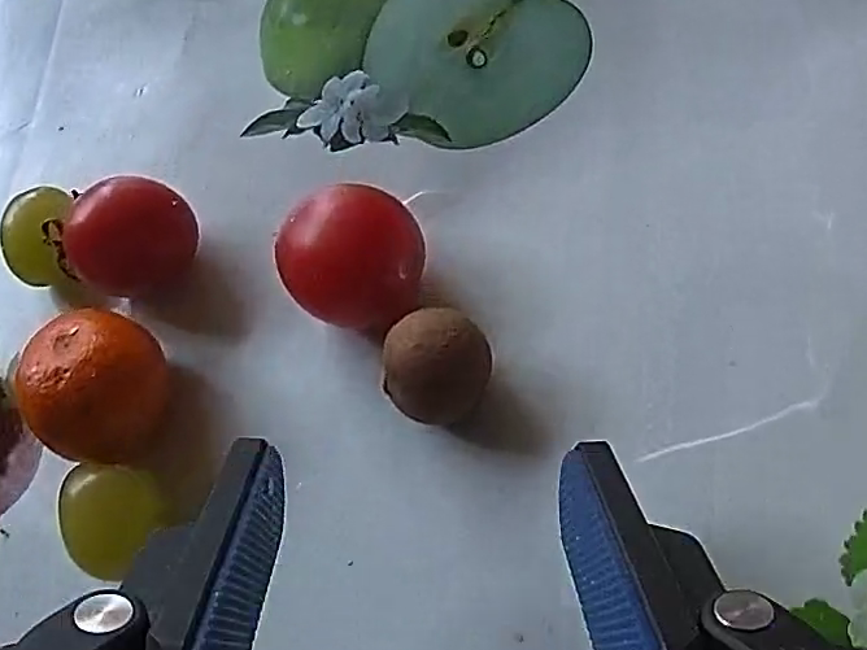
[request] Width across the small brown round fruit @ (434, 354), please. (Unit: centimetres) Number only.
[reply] 2.0
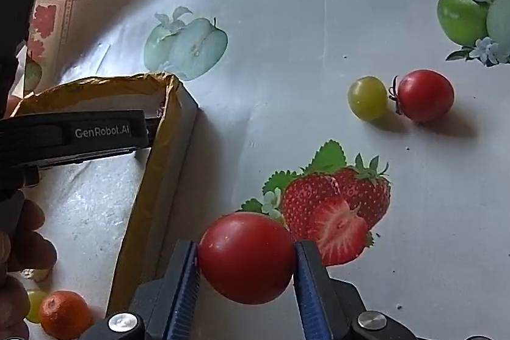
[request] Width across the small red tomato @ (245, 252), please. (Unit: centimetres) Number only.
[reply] 3.0
